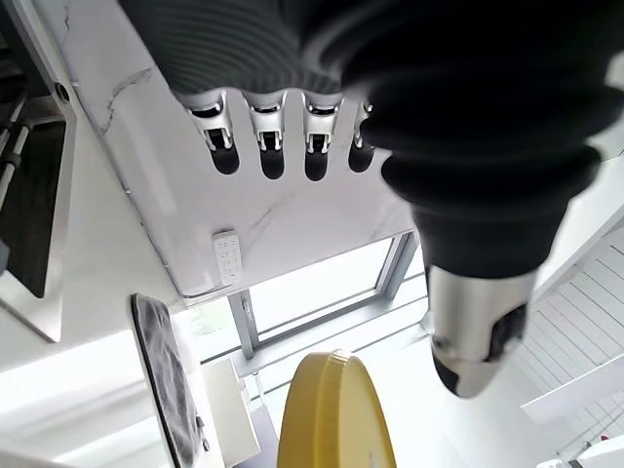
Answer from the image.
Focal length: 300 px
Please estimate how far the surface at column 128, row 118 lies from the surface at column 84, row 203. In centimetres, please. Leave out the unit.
27.8
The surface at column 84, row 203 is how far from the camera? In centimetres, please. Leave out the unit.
33.8
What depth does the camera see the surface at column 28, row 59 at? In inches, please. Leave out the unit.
12.3
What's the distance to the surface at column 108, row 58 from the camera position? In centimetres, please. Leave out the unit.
47.1
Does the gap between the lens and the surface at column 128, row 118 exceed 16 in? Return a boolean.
true
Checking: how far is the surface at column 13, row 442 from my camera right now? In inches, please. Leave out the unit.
5.2
